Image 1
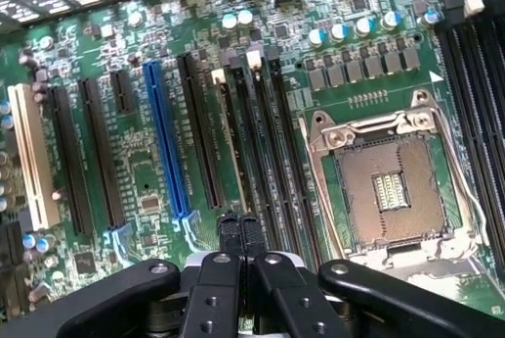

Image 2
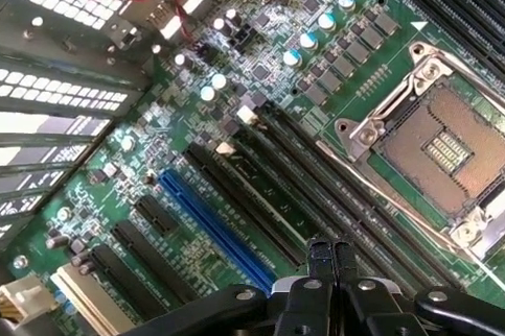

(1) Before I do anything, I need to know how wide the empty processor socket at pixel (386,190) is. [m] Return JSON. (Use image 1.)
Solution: {"answer_m": 0.048}
